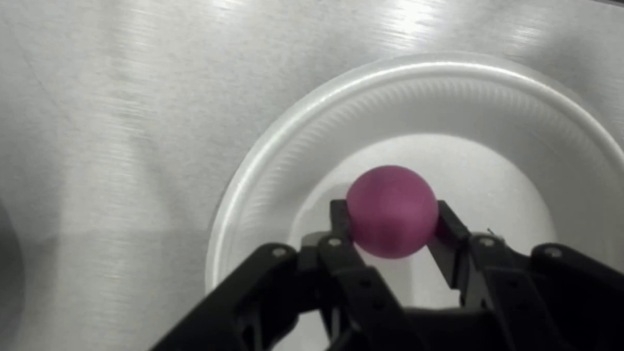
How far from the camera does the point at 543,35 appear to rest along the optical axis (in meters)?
0.20

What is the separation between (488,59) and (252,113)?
0.12 meters

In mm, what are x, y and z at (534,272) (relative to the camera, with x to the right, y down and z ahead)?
(69, 30, 117)

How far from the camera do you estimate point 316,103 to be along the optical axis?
172 millimetres

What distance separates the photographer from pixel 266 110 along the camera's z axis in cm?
19.6

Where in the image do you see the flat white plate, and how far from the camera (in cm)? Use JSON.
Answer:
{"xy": [463, 64], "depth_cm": 17.5}

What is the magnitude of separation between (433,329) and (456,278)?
51 mm

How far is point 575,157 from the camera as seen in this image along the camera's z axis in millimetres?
193

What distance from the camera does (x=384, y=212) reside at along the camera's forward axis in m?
0.15

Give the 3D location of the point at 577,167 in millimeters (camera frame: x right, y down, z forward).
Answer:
(138, -4, 195)

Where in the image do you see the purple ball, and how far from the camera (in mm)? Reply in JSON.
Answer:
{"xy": [392, 211], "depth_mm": 145}

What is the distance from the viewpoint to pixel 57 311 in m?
0.21

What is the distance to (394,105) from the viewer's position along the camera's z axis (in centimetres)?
18.6

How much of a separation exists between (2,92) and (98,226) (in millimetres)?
80

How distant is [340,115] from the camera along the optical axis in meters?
0.18

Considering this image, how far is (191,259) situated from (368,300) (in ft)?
0.46
